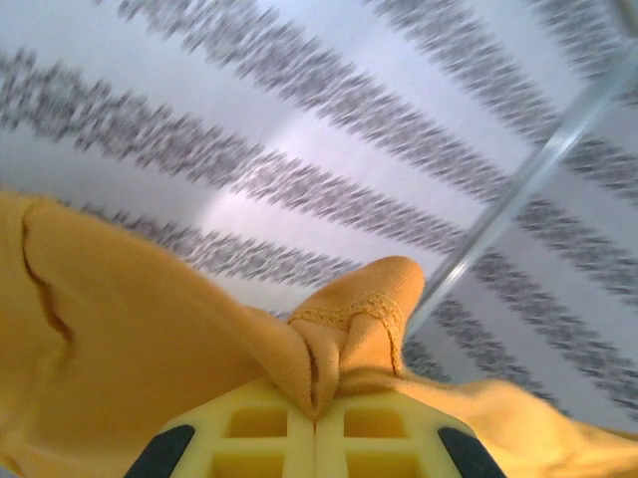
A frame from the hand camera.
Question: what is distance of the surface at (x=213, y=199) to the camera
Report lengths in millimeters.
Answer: 498 mm.

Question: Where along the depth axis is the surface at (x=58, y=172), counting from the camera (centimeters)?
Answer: 39.2 cm.

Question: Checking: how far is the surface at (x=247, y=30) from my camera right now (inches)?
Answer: 15.5 in.

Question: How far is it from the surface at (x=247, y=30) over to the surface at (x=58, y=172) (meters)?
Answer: 0.240 m.

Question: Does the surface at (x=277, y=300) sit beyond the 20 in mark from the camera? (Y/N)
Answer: Y.

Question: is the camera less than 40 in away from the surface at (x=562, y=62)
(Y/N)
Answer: Y.

